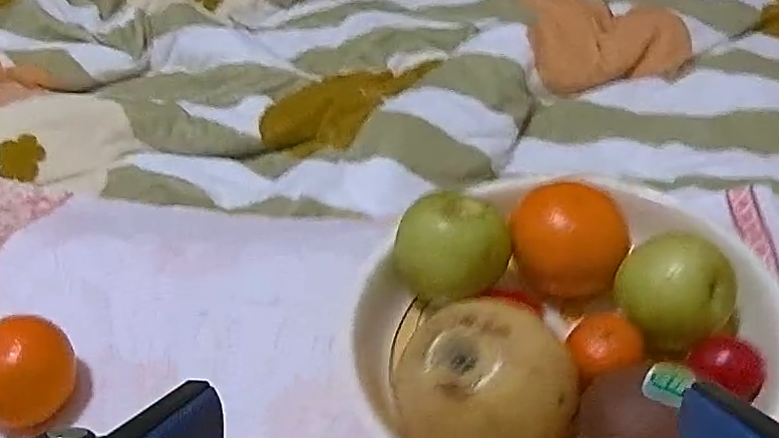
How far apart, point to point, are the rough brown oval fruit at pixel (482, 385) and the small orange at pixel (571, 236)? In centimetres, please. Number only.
10
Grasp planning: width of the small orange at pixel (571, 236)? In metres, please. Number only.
0.05
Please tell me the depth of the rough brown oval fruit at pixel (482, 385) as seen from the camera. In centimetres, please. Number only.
26
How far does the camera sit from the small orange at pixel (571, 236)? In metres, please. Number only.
0.33
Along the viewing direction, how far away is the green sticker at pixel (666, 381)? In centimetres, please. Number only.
27
